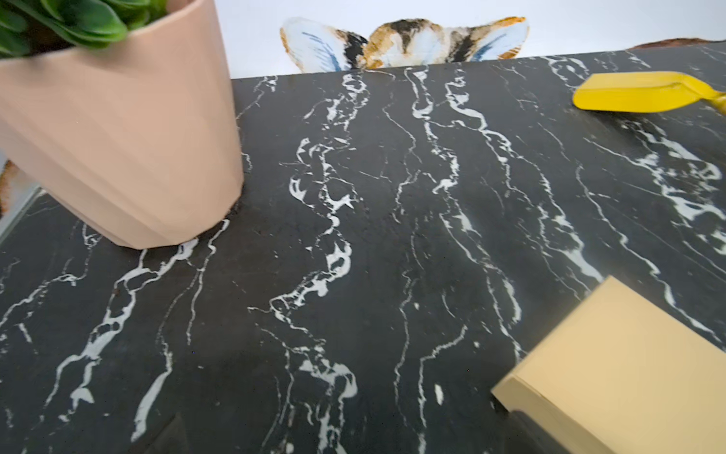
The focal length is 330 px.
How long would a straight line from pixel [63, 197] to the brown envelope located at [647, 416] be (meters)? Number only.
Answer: 0.305
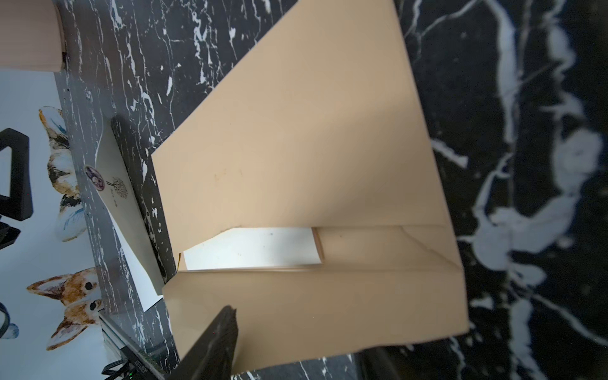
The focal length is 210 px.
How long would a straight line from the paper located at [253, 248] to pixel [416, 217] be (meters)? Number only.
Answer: 0.093
